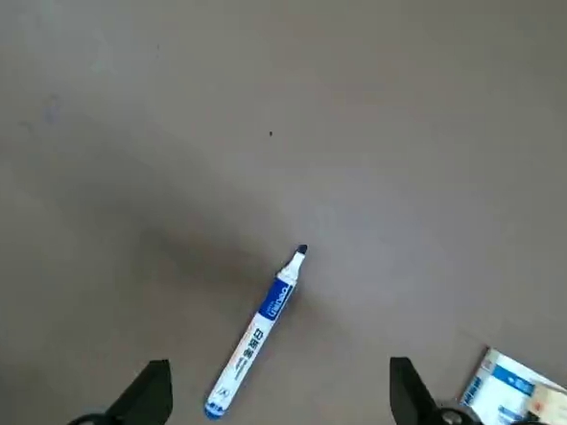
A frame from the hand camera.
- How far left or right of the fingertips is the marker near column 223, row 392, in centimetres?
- 4.8 centimetres left
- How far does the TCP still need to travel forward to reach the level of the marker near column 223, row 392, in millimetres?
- 92 millimetres
